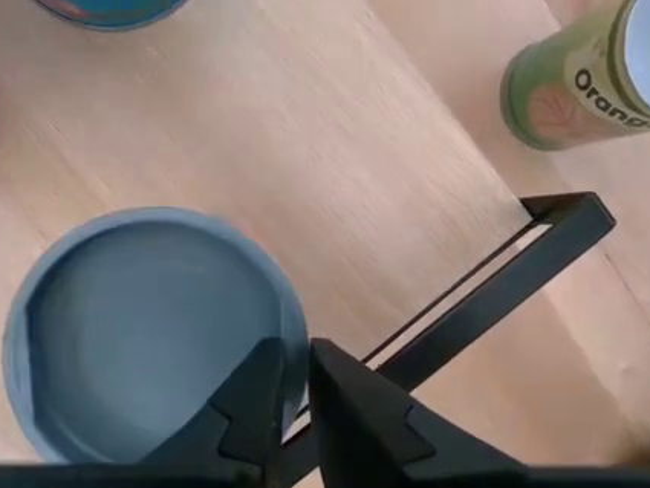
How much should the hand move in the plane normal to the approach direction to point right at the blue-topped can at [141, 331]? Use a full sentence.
Move 1.4 inches to the left and 0.2 inches up to align with the blue-topped can at [141, 331].

